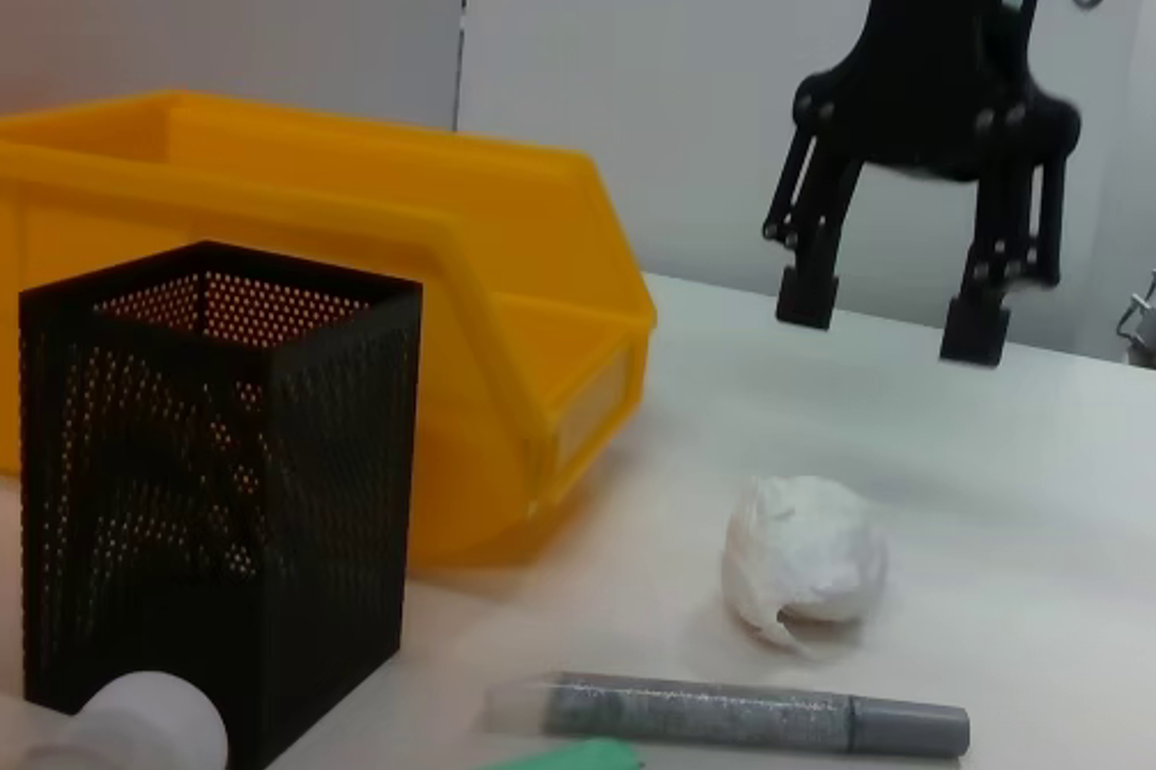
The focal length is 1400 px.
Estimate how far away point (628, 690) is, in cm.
37.4
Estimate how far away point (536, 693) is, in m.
0.375
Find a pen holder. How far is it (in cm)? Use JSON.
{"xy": [217, 394], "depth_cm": 32.3}
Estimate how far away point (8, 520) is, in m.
0.459
